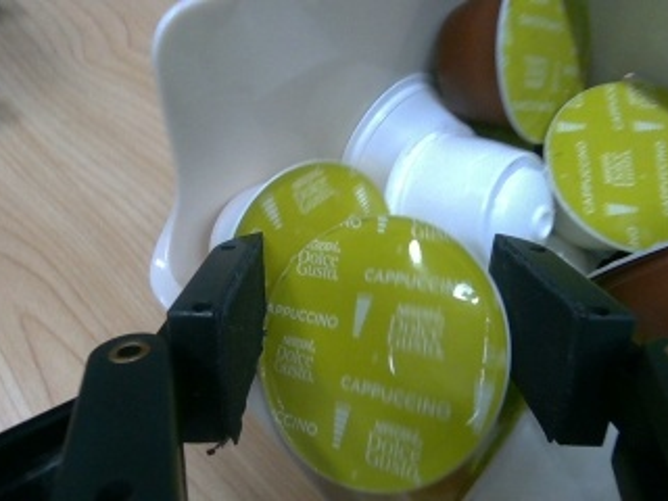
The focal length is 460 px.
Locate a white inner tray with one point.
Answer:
[205, 107]

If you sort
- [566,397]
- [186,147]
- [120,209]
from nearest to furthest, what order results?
[566,397]
[186,147]
[120,209]

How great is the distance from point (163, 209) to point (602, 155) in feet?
0.538

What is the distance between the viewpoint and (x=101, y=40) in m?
0.259

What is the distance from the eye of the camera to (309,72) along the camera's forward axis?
117mm

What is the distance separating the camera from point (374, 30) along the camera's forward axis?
124 millimetres

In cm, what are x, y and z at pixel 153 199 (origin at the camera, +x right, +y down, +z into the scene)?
(-7.9, -2.2, 19.7)

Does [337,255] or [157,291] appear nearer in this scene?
[337,255]

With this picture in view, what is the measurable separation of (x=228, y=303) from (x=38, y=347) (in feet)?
0.415

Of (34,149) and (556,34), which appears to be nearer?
(556,34)

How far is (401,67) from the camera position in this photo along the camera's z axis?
14.5cm

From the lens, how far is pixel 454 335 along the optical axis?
72mm

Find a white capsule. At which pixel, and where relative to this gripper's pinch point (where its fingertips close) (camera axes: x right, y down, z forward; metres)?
[468, 188], offset (0.027, -0.023, 0.007)

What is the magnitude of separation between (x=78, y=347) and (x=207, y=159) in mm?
94

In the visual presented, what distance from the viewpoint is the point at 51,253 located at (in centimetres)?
17.8

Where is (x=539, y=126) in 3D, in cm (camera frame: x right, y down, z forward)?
(6.0, -3.6, 13.3)

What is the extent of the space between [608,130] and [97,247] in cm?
18.5

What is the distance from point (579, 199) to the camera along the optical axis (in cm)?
12.6

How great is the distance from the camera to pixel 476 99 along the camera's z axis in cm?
13.2
